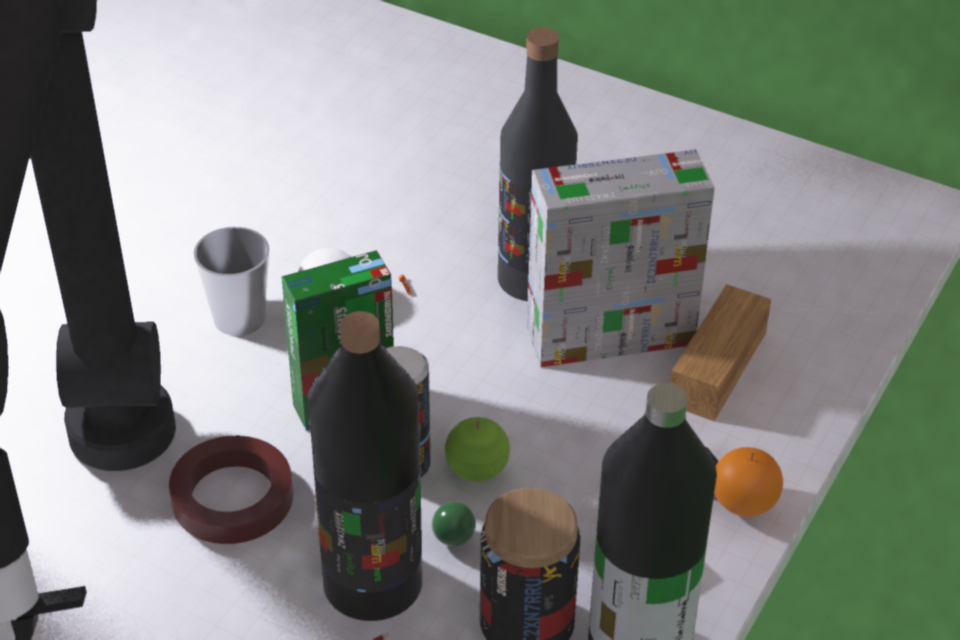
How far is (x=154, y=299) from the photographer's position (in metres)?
1.857

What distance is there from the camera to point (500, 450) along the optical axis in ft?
5.408

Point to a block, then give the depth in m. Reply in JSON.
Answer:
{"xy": [721, 350], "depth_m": 1.740}

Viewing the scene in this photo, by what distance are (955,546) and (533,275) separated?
1034 mm

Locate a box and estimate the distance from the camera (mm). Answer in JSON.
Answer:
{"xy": [617, 256], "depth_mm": 1707}

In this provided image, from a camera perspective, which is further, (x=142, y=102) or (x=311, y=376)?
(x=142, y=102)

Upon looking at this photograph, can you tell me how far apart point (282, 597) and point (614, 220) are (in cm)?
45.9

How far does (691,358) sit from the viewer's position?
173.2 cm

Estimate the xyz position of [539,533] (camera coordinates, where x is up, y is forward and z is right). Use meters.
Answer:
(-0.172, 1.455, 0.048)

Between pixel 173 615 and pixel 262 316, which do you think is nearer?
pixel 173 615

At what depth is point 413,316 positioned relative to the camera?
6.040ft

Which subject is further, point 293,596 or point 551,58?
point 551,58

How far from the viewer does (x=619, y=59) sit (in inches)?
132.16

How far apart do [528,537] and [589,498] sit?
0.221 metres

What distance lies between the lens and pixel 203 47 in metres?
2.186

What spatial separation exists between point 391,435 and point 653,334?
45.7cm

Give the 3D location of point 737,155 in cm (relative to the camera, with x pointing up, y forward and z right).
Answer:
(18.6, 203.9, 29.1)

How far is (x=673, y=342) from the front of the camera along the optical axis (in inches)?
70.98

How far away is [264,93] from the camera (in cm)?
211.8
